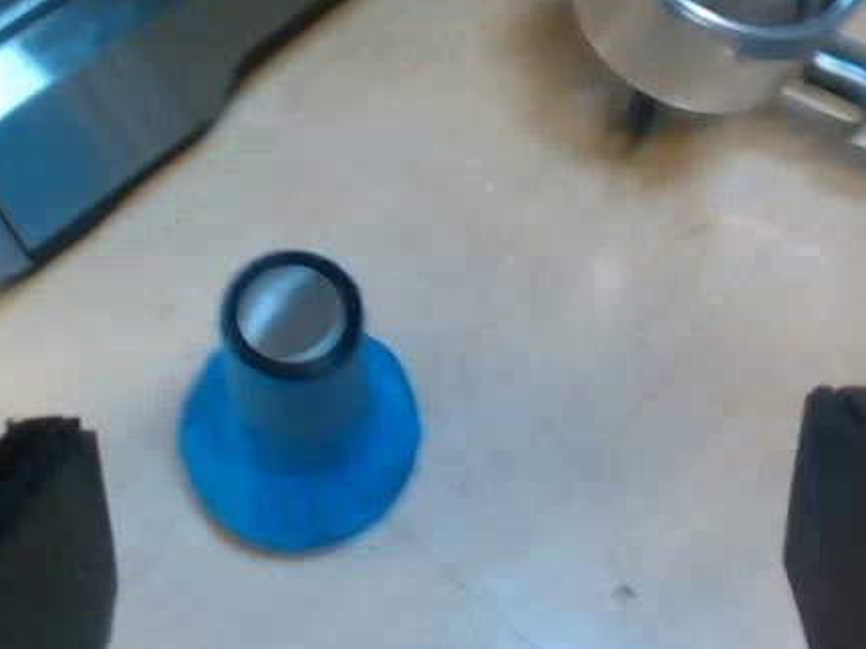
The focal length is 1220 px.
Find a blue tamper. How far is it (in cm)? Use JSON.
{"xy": [301, 418], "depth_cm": 21.4}
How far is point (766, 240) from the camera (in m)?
0.30
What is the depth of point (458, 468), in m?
0.27
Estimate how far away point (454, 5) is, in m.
0.33
